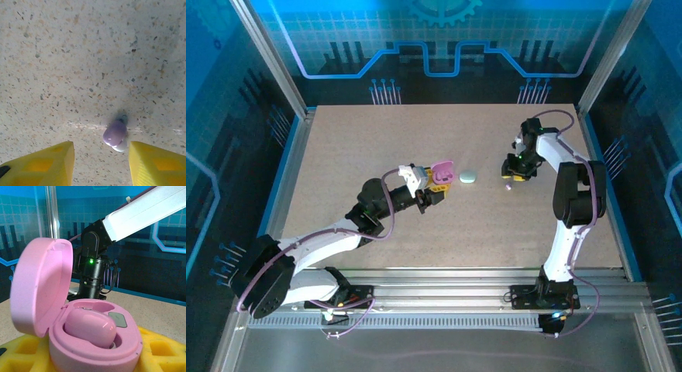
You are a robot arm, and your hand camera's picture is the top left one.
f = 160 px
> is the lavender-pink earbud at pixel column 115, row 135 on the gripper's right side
Yes
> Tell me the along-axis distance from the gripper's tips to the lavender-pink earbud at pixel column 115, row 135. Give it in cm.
2.4
